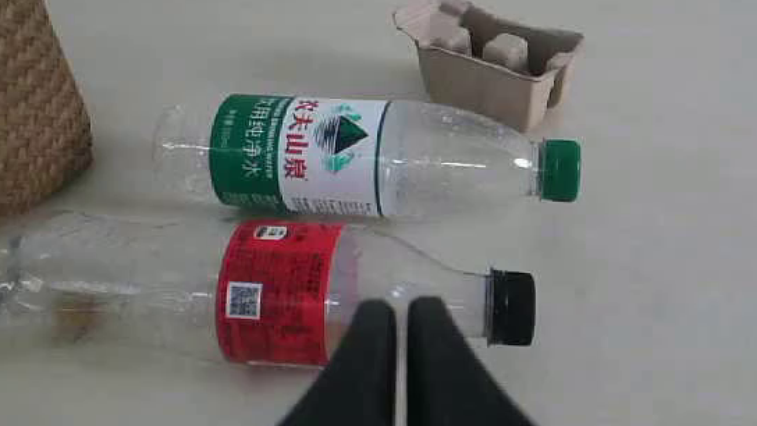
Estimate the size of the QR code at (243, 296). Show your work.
True size ~ 1.5 cm
Edges: (242, 317), (244, 281)
Size in the image = sqrt((244 - 242)**2 + (317 - 281)**2) = 36 px
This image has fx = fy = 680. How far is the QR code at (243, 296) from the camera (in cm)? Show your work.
Distance = focal length * true size / size in the image = 680 * 1.5 / 36 = 28.3 cm
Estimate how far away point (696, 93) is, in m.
0.465
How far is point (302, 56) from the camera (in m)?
0.537
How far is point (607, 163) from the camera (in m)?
0.414
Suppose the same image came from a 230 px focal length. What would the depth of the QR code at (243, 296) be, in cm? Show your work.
Distance = focal length * true size / size in the image = 230 * 1.5 / 36 = 9.6 cm
